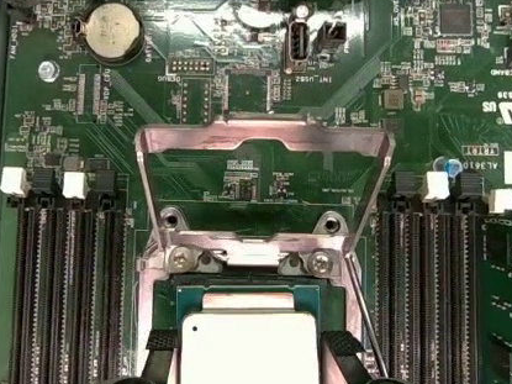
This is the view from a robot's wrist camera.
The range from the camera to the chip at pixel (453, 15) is 17.4 cm.
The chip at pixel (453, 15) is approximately 1.1 cm in width.
